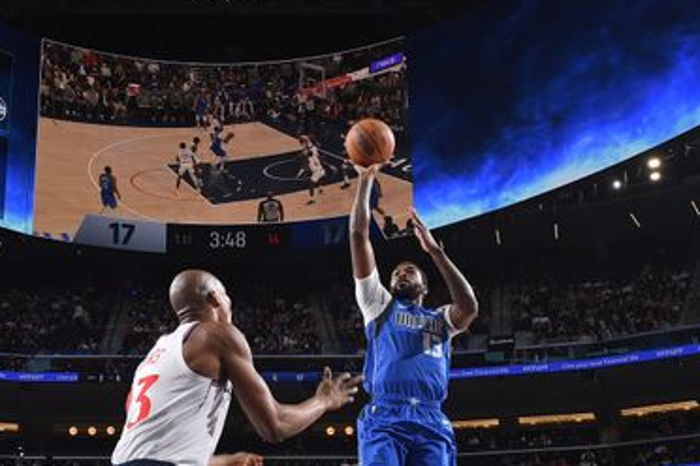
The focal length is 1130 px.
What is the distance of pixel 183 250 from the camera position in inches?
1275

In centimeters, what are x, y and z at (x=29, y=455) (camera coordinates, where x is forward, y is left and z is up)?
(3336, 976, -677)

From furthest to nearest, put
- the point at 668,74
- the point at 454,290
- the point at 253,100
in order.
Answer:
1. the point at 253,100
2. the point at 668,74
3. the point at 454,290

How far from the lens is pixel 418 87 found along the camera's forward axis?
31107mm

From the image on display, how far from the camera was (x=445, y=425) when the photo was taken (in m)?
7.09

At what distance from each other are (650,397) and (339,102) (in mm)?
12175

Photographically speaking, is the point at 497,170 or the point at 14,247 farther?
the point at 14,247

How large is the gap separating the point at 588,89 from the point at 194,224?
36.8 feet

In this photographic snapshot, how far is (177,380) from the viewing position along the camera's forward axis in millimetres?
5187

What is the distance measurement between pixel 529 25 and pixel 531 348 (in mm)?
9023

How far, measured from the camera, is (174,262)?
3583 centimetres

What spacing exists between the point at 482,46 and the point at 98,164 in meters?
10.9

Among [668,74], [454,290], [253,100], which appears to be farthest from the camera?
[253,100]

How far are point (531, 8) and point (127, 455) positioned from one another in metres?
26.6

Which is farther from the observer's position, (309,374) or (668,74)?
(309,374)

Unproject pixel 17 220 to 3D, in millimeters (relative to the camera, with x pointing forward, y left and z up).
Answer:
(29259, 8751, 327)

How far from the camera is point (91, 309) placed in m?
36.0

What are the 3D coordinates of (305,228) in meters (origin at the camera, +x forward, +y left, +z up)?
(31.77, 1.26, 0.12)

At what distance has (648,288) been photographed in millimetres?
34779

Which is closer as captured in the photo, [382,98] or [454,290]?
[454,290]

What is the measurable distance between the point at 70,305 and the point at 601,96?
58.9ft

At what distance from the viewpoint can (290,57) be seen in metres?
35.0

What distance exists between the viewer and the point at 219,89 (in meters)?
32.9
